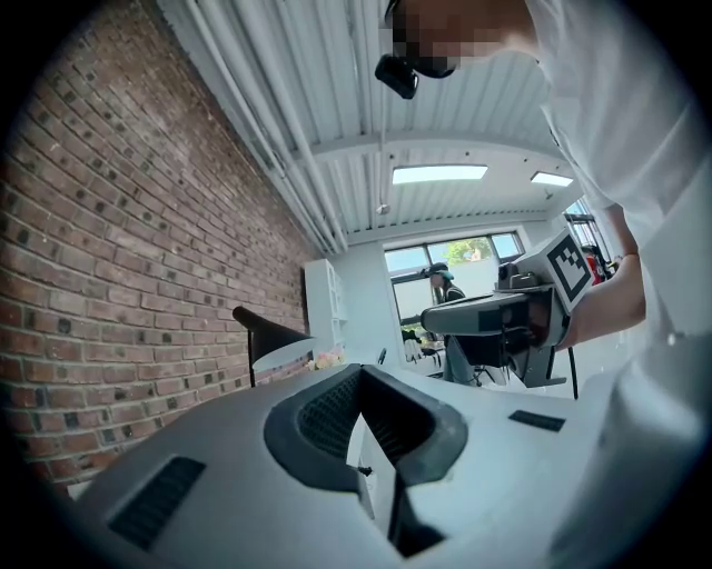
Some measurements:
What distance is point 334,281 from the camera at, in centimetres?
Approximately 207.2 cm.
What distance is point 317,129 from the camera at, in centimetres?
Approximately 131.2 cm.
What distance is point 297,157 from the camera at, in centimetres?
Approximately 141.1 cm.
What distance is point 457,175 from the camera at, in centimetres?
Approximately 158.2 cm.
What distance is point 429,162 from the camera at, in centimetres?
Approximately 186.1 cm.
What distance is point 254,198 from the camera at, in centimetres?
Approximately 110.1 cm.
